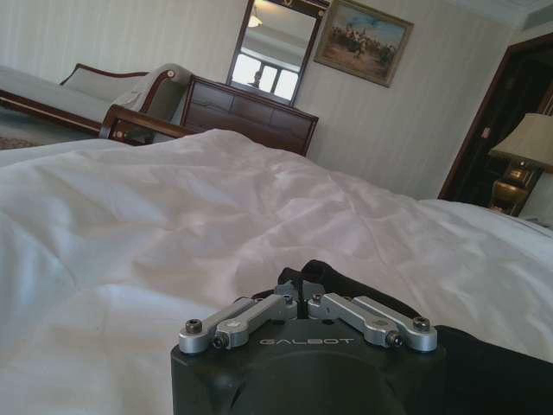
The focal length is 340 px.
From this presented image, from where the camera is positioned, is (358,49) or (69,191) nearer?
(69,191)

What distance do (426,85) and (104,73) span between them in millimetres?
3176

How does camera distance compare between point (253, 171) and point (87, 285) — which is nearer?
point (87, 285)

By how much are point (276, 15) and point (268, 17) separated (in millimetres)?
84

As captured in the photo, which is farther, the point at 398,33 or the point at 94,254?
the point at 398,33

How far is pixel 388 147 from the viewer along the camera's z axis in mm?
3581

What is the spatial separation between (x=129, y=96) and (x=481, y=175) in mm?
3419

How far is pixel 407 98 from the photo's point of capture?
11.324 ft

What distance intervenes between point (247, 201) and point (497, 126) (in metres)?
3.62

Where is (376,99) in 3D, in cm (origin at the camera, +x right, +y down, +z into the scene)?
(99.3, -114.0, 345.3)

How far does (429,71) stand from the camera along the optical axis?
11.108 feet

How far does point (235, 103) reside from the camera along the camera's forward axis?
2975 mm

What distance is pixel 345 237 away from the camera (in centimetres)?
55.3

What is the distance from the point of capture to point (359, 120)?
3.51 meters

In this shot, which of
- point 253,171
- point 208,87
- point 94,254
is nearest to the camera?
point 94,254

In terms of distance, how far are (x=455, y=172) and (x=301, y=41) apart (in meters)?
2.06

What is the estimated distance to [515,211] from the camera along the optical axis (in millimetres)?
2425

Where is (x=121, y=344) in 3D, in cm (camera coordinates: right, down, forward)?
(-9.2, 7.8, 19.9)

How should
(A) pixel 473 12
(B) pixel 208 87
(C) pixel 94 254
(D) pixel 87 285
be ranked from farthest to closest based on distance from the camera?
(A) pixel 473 12, (B) pixel 208 87, (C) pixel 94 254, (D) pixel 87 285

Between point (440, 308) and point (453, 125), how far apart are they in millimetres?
3666

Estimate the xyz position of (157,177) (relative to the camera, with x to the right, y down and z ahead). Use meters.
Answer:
(-0.167, -0.048, 0.471)

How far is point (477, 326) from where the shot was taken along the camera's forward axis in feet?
1.31

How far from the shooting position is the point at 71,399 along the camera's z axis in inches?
6.30
